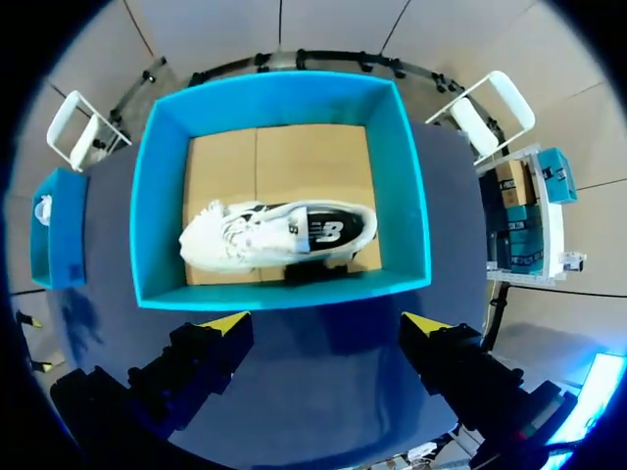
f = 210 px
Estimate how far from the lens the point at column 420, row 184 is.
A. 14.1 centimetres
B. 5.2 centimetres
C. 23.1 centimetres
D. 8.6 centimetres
C
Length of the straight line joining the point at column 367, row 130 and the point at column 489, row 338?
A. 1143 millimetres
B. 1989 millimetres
B
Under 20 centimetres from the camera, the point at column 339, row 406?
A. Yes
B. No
B
